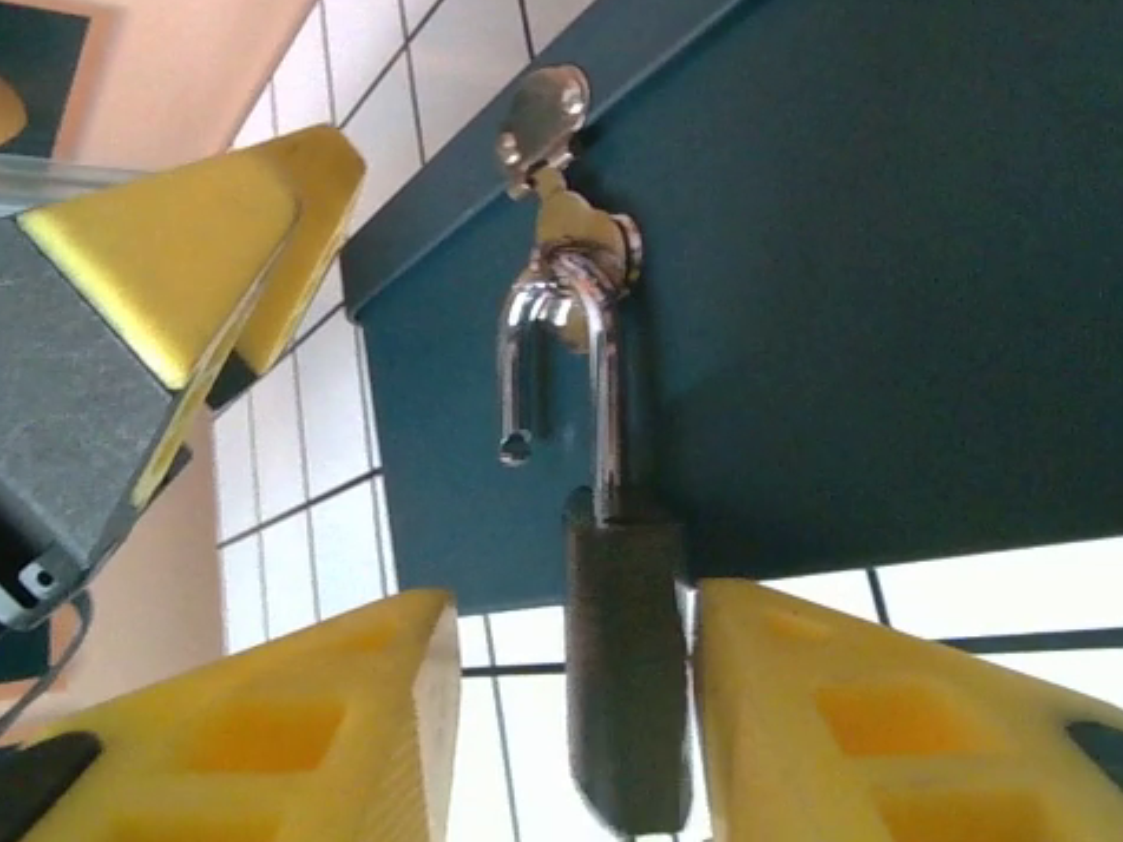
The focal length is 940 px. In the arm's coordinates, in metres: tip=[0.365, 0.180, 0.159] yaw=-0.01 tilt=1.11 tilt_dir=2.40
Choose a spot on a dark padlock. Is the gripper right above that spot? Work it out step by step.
Dark padlock: pixel (624, 682)
Where the gripper would land: (604, 627)
Error right in the image ≈ 0.002 m
Error up in the image ≈ -0.005 m
Image right, in the arm's axes = (cos(yaw), sin(yaw)) = (cos(-0.01), sin(-0.01)) = (1.000, -0.010)
Image up, in the arm's axes = (-sin(yaw), cos(yaw)) = (0.010, 1.000)
Move = error right * image right + error up * image up = 0.002 * (1.000, -0.010) + (-0.005) * (0.010, 1.000) = (0.002, -0.005) m
Target = tip + move = (0.365, 0.180) + (0.002, -0.005) = (0.367, 0.175) m
Distance to move = sqrt(0.002^2 + (-0.005)^2) = 0.005 m
Lined up (within 0.02 m)? 0.005 < 0.02, so yes
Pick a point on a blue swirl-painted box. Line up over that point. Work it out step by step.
Blue swirl-painted box: pixel (977, 140)
Where the gripper would land: (604, 627)
Error right in the image ≈ 0.036 m
Error up in the image ≈ 0.044 m
Image right, in the arm's axes = (cos(yaw), sin(yaw)) = (cos(-0.01), sin(-0.01)) = (1.000, -0.010)
Image up, in the arm's axes = (-sin(yaw), cos(yaw)) = (0.010, 1.000)
Move = error right * image right + error up * image up = 0.036 * (1.000, -0.010) + 0.044 * (0.010, 1.000) = (0.036, 0.044) m
Target = tip + move = (0.365, 0.180) + (0.036, 0.044) = (0.401, 0.224) m
Distance to move = sqrt(0.036^2 + 0.044^2) = 0.057 m
Lined up already (within 0.02 m)? 0.057 >= 0.02, so no
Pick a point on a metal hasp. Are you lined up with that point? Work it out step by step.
Metal hasp: pixel (553, 147)
Where the gripper would land: (604, 627)
Error right in the image ≈ -0.022 m
Error up in the image ≈ 0.059 m
Image right, in the arm's axes = (cos(yaw), sin(yaw)) = (cos(-0.01), sin(-0.01)) = (1.000, -0.010)
Image up, in the arm's axes = (-sin(yaw), cos(yaw)) = (0.010, 1.000)
Move = error right * image right + error up * image up = -0.022 * (1.000, -0.010) + 0.059 * (0.010, 1.000) = (-0.021, 0.059) m
Target = tip + move = (0.365, 0.180) + (-0.021, 0.059) = (0.344, 0.239) m
Distance to move = sqrt((-0.021)^2 + 0.059^2) = 0.063 m
Lined up (within 0.02 m)? 0.063 >= 0.02, so no
